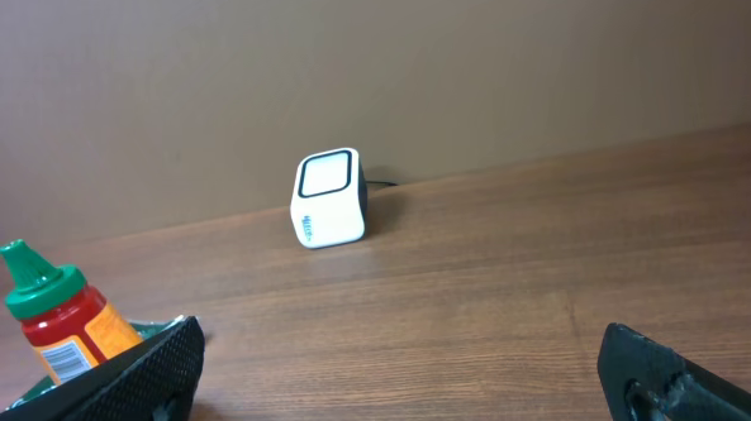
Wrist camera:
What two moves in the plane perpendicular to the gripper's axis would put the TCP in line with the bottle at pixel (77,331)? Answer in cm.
Left: 20.8 cm; down: 11.9 cm.
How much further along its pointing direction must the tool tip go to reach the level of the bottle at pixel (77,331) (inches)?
About 5.0 in.
